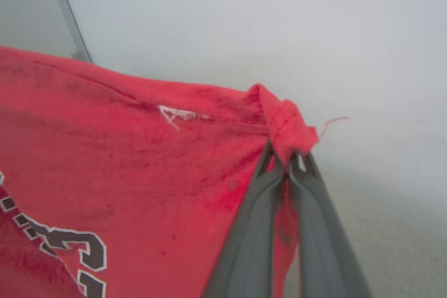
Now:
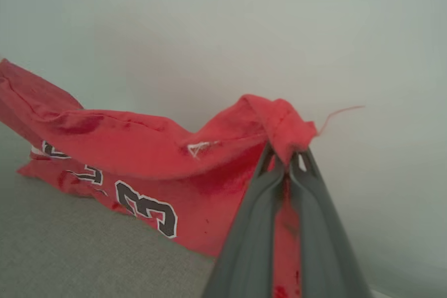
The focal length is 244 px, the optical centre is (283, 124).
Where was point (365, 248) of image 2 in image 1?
[365, 180]
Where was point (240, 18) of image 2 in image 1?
[309, 35]
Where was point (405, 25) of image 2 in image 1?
[393, 47]
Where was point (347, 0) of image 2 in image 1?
[366, 32]
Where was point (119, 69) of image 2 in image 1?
[224, 55]
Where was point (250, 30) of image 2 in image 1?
[314, 41]
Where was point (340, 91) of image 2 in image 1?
[358, 77]
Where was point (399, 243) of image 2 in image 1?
[386, 176]
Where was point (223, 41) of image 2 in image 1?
[297, 46]
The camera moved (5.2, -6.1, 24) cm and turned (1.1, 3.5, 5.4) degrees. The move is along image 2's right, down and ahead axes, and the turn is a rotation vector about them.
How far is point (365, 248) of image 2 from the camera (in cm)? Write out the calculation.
In image 1: (365, 180)
Lens distortion: small
Corrected for the turn = (365, 180) rotated by (-1.1, -3.5, -5.4) degrees = (354, 177)
Disparity in y = 177 − 248 = -71 px
Pixels from centre = 177 − 124 = 53 px
Depth = (focal length × move down − pixels from centre × move ahead) / disparity = (244 × (-6.1) − 53 × 24) / (-71) = (-1488.4 − 1272) / (-71) = -2760.4 / (-71) = 38.9 cm
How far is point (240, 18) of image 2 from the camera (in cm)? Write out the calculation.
In image 1: (309, 35)
Lens distortion: small
Corrected for the turn = (309, 35) rotated by (-1.1, -3.5, -5.4) degrees = (286, 39)
Disparity in x = 286 − 240 = 46 px
Pixels from centre = 286 − 283 = 3 px
Depth = (focal length × move right − pixels from centre × move ahead) / disparity = (244 × 5.2 − 3 × 24) / 46 = (1268.8 − 72) / 46 = 1196.8 / 46 = 26.0 cm
